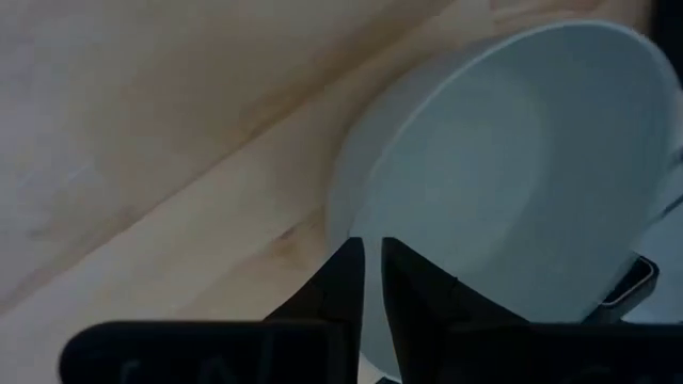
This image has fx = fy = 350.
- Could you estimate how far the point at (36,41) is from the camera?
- 0.11m
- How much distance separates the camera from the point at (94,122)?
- 0.12m
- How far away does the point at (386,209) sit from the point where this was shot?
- 0.17m
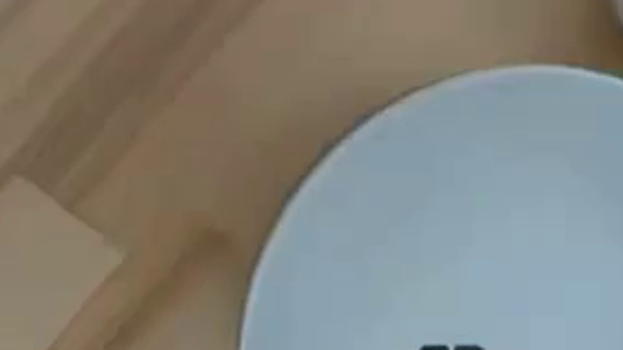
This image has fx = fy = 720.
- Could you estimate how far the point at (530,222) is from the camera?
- 0.21m
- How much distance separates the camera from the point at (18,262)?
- 0.24m
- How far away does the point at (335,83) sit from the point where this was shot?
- 0.24m
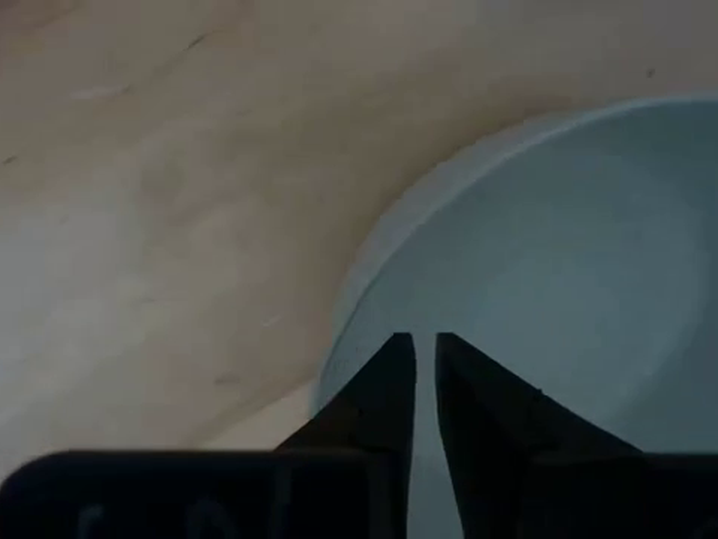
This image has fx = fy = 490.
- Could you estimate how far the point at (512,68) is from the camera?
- 0.14m
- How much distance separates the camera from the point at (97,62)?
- 0.13m
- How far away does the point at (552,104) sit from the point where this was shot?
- 0.14m
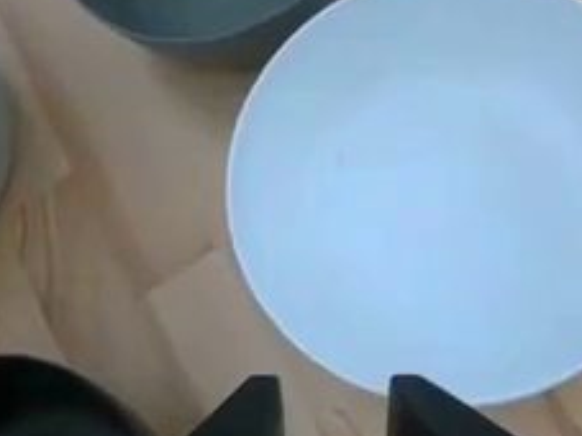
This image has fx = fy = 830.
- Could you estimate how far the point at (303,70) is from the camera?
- 0.33m
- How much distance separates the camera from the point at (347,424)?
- 0.35m
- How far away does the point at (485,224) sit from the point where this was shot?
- 0.35m
